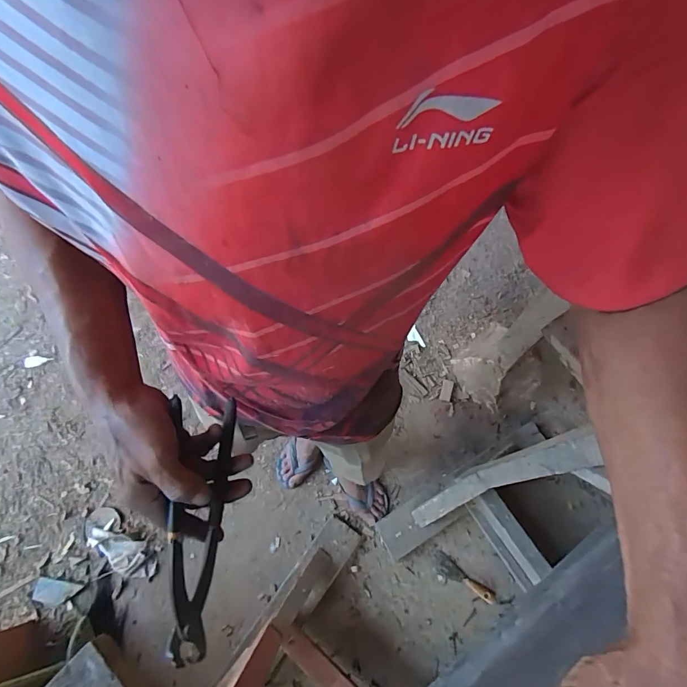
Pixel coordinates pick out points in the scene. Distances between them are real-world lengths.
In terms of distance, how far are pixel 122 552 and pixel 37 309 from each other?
3.011ft

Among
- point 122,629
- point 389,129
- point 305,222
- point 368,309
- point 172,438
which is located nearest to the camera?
point 389,129

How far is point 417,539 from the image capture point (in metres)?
1.153

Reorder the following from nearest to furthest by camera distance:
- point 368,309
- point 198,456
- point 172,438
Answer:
point 368,309 → point 172,438 → point 198,456

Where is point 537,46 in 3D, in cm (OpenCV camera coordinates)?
(8.2, -12.5, 16.9)

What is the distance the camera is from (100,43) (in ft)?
0.478

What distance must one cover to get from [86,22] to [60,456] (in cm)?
141.9

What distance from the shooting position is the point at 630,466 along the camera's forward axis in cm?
24.6

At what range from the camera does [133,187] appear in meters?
0.202

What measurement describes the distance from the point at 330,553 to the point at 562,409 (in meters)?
0.887

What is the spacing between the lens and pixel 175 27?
0.139 metres

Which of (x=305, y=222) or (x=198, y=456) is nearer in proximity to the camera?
(x=305, y=222)

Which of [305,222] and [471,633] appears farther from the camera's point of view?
[471,633]

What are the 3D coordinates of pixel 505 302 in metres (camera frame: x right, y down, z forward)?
(0.615, -0.156, 1.519)

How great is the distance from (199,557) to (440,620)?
27.46 inches

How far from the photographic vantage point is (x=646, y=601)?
0.714 feet

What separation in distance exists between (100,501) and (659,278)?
1.414 metres

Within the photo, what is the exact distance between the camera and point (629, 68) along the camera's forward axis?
0.182 metres

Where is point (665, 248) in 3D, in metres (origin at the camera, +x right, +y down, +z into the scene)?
(0.190, -0.056, 0.236)

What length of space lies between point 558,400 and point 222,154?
1.443m

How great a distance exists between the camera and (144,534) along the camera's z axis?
1.170 metres

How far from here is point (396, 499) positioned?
3.988ft

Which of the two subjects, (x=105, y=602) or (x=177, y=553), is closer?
(x=177, y=553)
